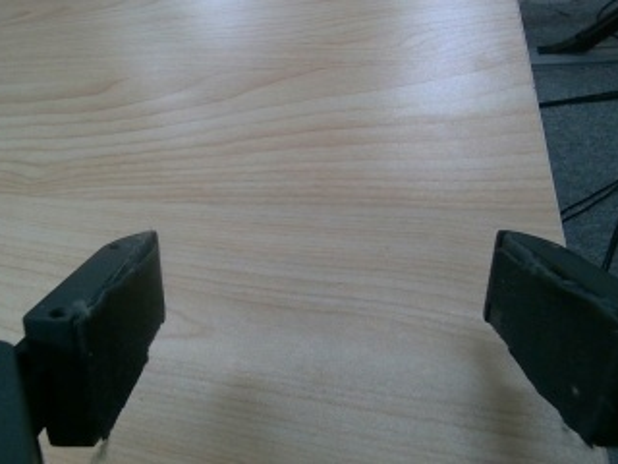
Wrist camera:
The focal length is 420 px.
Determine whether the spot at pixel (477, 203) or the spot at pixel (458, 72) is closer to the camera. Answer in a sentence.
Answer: It's the spot at pixel (477, 203).
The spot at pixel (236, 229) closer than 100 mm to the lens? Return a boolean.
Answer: False
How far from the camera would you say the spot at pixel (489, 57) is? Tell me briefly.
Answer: About 185 mm from the camera.
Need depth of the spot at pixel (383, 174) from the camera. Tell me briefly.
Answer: About 153 mm from the camera.
